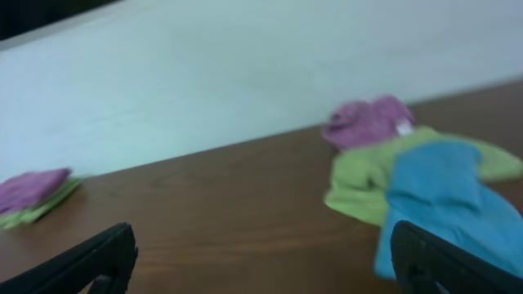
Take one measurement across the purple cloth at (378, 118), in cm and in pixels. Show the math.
Real size ≈ 17.6 cm
Opposite edges: (322, 133), (409, 111)
Apparent size = sqrt((409 - 322)^2 + (133 - 111)^2) = 90 px
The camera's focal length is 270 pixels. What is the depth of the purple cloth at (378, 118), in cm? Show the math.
Depth = focal length * real size / apparent size = 270 * 17.6 / 90 = 52.8 cm
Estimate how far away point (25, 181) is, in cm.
59.7
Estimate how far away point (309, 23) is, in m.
0.556
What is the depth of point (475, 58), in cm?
56.5
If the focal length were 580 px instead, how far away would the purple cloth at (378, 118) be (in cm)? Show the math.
Depth = focal length * real size / apparent size = 580 * 17.6 / 90 = 113.4 cm
